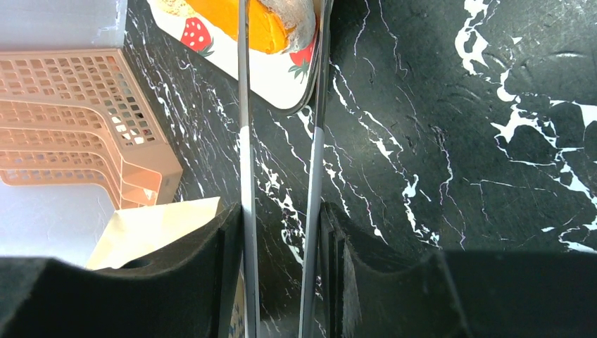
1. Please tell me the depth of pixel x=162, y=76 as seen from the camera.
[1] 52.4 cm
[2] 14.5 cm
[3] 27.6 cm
[1] 52.4 cm
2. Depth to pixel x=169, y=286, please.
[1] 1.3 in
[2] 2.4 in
[2] 2.4 in
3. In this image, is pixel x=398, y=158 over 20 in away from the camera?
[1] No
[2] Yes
[1] No
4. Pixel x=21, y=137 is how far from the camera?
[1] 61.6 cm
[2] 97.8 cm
[1] 61.6 cm
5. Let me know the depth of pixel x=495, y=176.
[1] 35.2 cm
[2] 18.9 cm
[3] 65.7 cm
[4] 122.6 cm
[2] 18.9 cm
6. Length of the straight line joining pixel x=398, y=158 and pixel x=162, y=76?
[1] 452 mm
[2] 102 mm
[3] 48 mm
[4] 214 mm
[1] 452 mm
